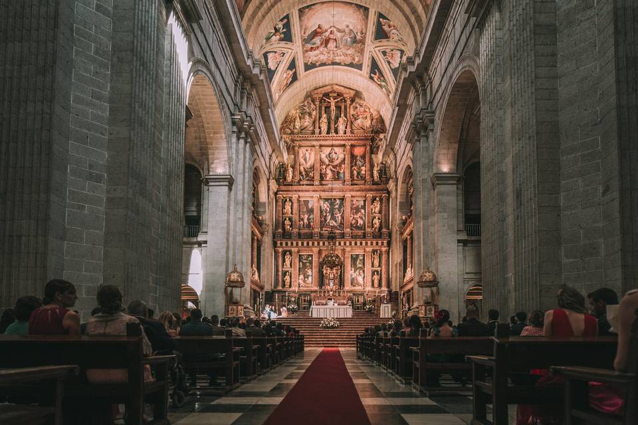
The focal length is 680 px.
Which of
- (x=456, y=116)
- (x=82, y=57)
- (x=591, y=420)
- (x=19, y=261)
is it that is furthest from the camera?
(x=456, y=116)

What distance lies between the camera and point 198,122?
2253 cm

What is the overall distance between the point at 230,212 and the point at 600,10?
1540 cm

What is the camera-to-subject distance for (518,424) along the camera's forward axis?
17.7ft

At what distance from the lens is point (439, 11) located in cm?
2030

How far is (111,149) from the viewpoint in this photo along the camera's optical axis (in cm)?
1103

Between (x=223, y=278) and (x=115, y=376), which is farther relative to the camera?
(x=223, y=278)

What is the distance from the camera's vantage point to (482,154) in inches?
588

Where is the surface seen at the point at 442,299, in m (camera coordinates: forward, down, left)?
(22.12, 2.84, -4.03)

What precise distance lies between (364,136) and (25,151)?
31.0m

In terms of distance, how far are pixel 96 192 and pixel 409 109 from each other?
1931 centimetres

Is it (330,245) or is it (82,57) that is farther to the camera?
(330,245)

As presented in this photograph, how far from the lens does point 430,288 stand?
22.9 metres

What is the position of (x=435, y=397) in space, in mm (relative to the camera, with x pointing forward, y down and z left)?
(8383, 2281, -1438)

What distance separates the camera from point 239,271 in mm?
23172

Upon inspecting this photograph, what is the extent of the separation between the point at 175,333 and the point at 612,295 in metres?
5.79

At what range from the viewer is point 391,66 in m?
32.8

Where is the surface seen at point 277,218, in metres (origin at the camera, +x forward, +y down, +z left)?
(38.75, 0.32, 2.37)

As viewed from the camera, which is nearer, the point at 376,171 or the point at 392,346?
the point at 392,346

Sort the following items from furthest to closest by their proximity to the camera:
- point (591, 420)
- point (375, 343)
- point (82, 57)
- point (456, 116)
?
point (456, 116), point (375, 343), point (82, 57), point (591, 420)

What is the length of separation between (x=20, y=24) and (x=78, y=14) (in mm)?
1546

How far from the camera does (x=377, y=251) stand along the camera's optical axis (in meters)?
38.1

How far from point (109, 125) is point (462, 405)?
23.2 feet
